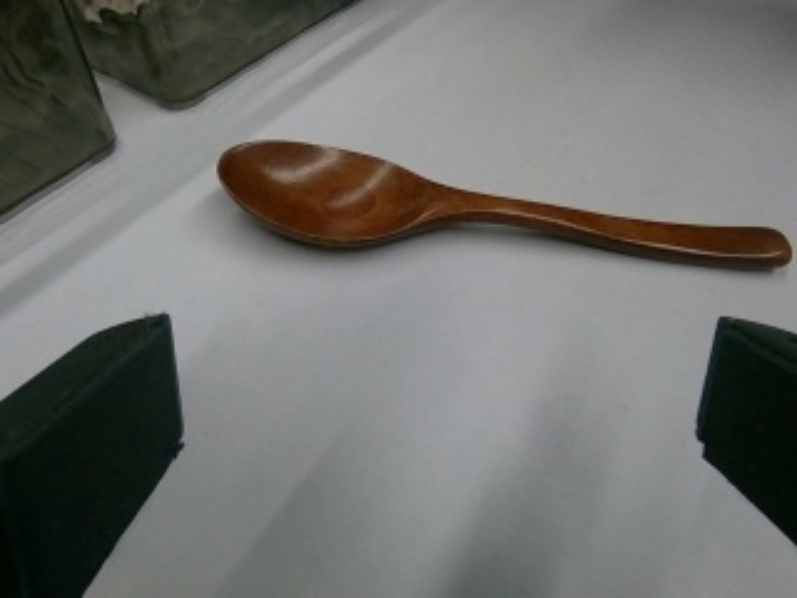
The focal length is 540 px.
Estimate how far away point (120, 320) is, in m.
0.15
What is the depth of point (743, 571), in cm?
12.0
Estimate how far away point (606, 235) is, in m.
0.17
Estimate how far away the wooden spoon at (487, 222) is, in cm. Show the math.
True span: about 17.8 cm
Opposite edges: (220, 181), (778, 267)
Apparent span = sqrt((778 - 220)^2 + (267 - 181)^2) = 565 px
Depth = focal length * true span / apparent span = 540 * 17.8 / 565 = 17.0 cm
